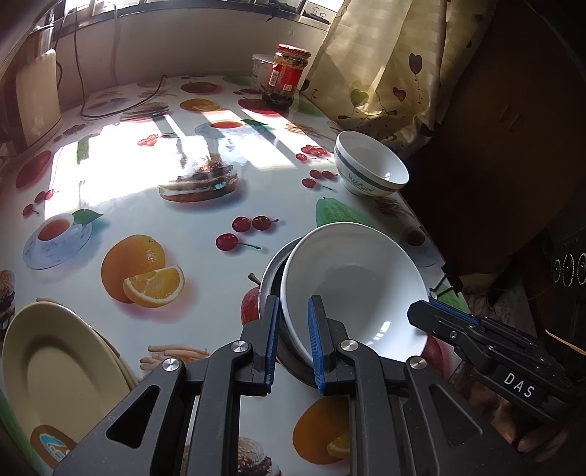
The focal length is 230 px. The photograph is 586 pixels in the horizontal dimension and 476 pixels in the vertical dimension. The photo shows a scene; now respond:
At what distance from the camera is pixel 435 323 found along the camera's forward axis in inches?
4.69

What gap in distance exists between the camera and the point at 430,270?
27.4 cm

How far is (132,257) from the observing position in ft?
0.537

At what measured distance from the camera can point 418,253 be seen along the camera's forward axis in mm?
284

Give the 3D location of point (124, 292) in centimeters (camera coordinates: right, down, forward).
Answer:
(-13.8, 3.8, 14.6)

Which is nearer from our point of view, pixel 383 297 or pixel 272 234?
pixel 383 297

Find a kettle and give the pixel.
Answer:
(36, 99)

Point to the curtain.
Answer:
[384, 73]

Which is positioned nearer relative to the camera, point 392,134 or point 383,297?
point 383,297

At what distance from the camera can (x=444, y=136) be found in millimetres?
721

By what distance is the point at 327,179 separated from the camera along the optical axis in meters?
0.303

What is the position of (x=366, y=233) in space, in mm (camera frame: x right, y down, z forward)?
(57, -10, 164)

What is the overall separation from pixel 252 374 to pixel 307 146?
1.120ft

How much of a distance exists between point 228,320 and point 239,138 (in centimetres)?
25.4

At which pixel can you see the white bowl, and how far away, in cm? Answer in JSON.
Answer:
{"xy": [351, 279], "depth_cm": 16.5}

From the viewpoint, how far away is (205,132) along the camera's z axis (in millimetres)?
285

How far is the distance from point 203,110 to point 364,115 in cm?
42.3

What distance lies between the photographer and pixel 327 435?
0.438ft

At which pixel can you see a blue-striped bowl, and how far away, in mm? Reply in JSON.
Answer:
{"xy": [369, 173], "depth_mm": 238}

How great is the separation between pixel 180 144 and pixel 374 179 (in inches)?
10.02

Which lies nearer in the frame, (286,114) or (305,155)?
(305,155)

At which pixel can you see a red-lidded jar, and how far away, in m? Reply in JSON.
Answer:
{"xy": [288, 76], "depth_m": 0.339}

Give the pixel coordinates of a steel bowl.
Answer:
(270,279)
